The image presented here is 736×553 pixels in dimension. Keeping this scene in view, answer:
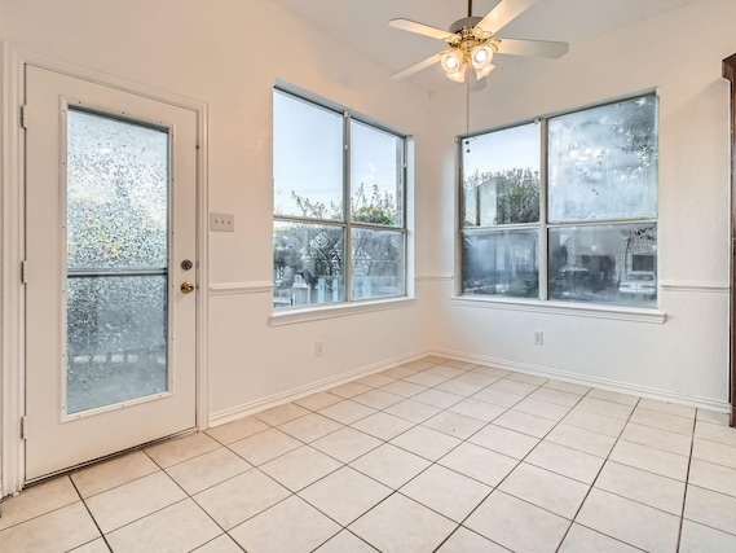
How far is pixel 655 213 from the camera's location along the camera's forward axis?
316 centimetres

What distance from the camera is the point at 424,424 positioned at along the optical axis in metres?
2.63

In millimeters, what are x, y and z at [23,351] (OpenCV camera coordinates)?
(-1655, 361, 1881)

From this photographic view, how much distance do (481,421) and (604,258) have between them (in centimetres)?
190

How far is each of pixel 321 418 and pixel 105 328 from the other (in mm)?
1451

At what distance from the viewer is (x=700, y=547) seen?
1.50 m

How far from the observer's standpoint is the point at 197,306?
8.24ft

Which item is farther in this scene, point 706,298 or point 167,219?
point 706,298

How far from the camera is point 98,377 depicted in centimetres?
214

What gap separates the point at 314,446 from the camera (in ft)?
7.63

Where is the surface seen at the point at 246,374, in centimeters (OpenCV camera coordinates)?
(-87, 71, 280)

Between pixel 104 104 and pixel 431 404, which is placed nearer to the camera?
pixel 104 104

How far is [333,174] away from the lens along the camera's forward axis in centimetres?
358

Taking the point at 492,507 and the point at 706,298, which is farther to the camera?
the point at 706,298

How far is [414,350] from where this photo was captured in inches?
172

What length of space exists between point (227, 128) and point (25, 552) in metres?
2.38

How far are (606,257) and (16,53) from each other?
4.17 meters

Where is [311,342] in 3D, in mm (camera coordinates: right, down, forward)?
(-474, 553, 3265)

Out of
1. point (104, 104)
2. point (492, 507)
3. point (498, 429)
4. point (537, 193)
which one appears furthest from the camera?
point (537, 193)

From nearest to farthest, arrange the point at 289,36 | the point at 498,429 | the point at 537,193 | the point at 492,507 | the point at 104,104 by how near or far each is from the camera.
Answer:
the point at 492,507
the point at 104,104
the point at 498,429
the point at 289,36
the point at 537,193

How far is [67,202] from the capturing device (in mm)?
2007

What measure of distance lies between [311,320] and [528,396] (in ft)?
6.18

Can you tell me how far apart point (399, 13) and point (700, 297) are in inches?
125
